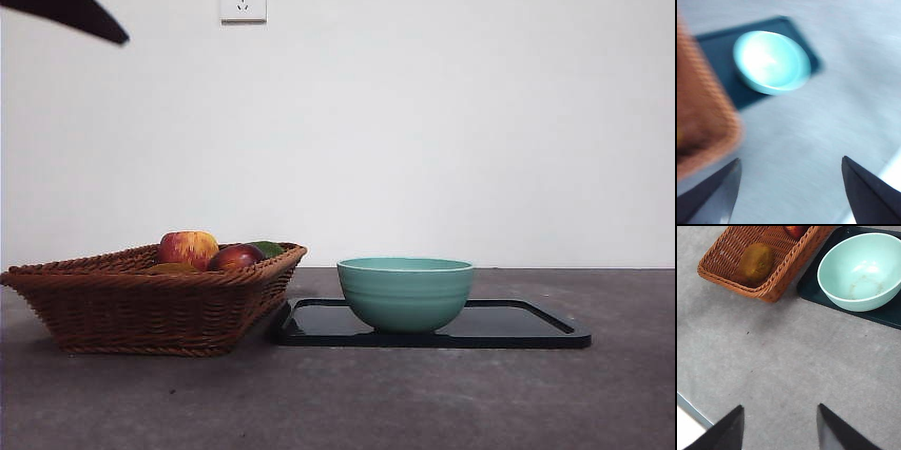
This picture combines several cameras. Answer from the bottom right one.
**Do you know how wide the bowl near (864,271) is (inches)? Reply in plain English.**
The bowl near (864,271) is roughly 5 inches across.

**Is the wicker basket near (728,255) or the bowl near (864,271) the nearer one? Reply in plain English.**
Between the wicker basket near (728,255) and the bowl near (864,271), the one more in the foreground is the bowl.

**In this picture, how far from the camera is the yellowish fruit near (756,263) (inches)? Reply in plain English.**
The yellowish fruit near (756,263) sits 18 inches from the camera.

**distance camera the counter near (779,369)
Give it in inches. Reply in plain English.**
In this image, the depth of the counter near (779,369) is roughly 15 inches.

